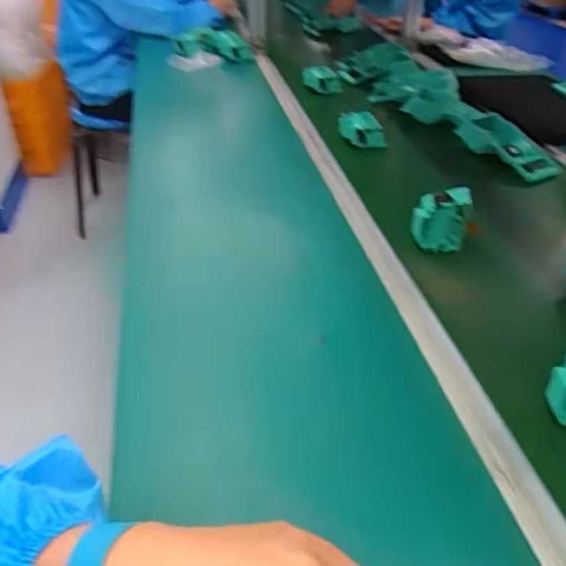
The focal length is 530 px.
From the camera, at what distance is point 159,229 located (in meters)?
2.00

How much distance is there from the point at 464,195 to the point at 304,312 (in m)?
1.25

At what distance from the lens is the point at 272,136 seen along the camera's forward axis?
1.51 metres

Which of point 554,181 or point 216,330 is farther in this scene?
point 216,330

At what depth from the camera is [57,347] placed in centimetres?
212.5

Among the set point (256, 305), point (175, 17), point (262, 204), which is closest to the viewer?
point (175, 17)

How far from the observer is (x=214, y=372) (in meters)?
2.02

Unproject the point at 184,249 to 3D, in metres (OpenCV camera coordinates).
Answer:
(-0.364, -0.127, 1.996)

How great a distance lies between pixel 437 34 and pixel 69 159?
1.61m

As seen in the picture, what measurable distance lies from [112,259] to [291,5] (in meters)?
1.28

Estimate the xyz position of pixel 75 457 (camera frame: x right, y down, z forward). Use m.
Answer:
(-0.139, 0.117, 0.376)

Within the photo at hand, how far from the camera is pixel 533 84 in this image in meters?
1.24

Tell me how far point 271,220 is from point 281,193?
12.9cm

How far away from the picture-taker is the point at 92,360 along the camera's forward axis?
2.12m

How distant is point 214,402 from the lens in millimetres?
2008

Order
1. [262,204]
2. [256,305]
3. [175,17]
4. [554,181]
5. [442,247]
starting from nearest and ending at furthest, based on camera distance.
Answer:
[442,247], [554,181], [175,17], [262,204], [256,305]

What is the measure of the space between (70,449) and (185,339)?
171.2 centimetres

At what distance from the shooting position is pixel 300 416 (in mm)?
1908

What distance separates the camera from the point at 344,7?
75.02 inches

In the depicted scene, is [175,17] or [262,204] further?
[262,204]

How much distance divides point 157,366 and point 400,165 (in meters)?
1.37

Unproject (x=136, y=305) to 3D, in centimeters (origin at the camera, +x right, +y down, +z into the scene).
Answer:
(-56.3, 8.5, 209.8)

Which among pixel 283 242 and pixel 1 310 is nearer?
pixel 283 242
